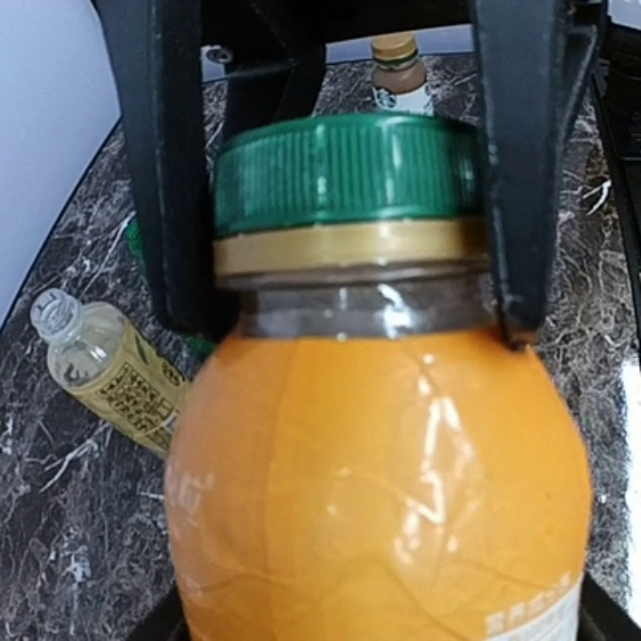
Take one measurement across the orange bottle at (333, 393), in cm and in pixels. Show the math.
Real size ≈ 4.6 cm
Opposite edges: (190, 393), (557, 393)
Apparent size = 557 - 190 = 367 px
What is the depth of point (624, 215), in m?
0.495
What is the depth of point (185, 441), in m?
0.064
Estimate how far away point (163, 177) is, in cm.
6.7
